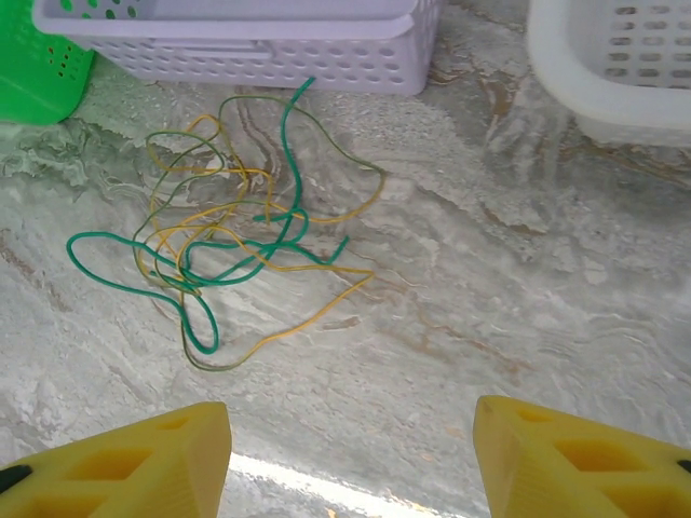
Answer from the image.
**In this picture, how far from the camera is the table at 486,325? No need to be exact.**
0.24 m

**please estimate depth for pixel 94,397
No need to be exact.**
0.31 m

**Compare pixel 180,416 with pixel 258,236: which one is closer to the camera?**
pixel 180,416

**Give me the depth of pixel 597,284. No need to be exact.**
0.23 m

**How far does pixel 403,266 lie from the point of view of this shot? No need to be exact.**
0.26 m

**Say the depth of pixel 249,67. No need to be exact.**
0.27 m

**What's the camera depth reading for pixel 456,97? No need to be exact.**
0.27 m

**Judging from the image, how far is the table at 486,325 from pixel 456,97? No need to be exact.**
0.14 m

